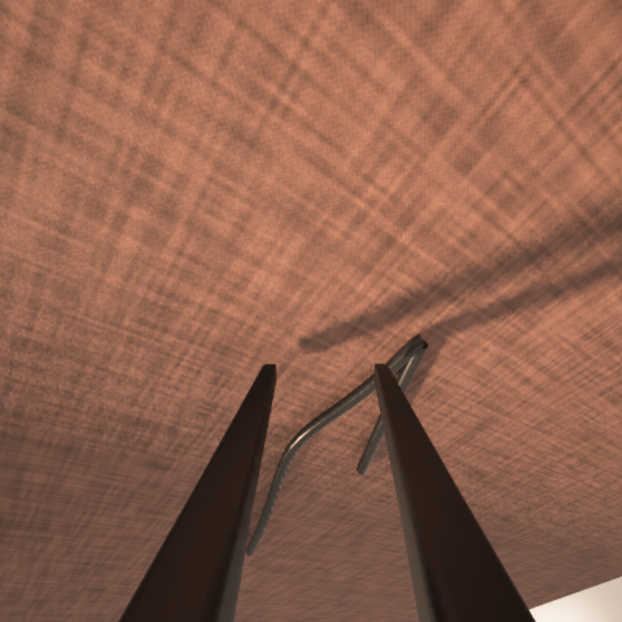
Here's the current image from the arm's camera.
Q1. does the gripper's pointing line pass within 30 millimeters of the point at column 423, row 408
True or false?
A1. false

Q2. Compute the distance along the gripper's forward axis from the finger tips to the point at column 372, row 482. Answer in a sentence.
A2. Counting only the direction the gripper points, the point at column 372, row 482 is ahead of the jaw tips by 33 millimeters.

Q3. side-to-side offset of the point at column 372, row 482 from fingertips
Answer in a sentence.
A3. The arm's lateral step to align the jaws with the point at column 372, row 482 is 30 millimeters to the right.

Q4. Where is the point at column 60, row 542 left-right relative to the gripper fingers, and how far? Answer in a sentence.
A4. With respect to the gripper tips, the lateral displacement of the point at column 60, row 542 is 168 millimeters to the left.

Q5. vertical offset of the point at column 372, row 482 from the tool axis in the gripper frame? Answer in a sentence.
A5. The gripper's vertical error to the point at column 372, row 482, expressed in its own frame, is 111 millimeters down.

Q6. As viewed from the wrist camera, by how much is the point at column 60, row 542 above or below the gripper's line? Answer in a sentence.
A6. In the gripper frame, the vertical correction needed to align with the point at column 60, row 542 is 148 millimeters down.

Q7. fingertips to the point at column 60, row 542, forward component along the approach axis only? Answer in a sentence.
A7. The approach depth from the fingertips to the point at column 60, row 542 is about 17 millimeters.

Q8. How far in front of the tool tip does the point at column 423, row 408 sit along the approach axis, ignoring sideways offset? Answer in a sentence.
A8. Moving straight along its axis, the tool tip reaches the level of the point at column 423, row 408 after 22 millimeters.

